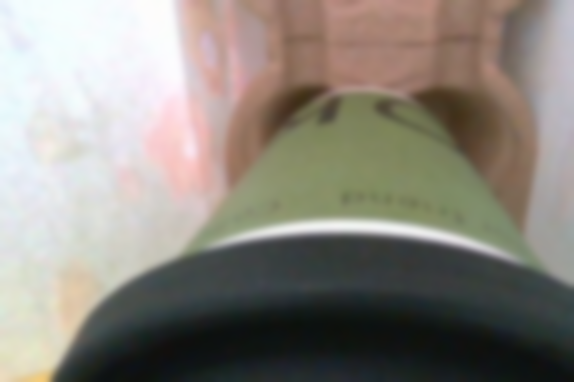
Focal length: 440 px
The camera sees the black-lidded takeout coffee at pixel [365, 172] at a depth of 8 centimeters.
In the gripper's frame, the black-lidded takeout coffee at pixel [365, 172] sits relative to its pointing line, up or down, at 4 centimeters up.
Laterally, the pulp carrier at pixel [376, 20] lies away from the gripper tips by 1 centimeter right.
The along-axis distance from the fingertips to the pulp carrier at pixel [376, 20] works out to 9 centimeters.
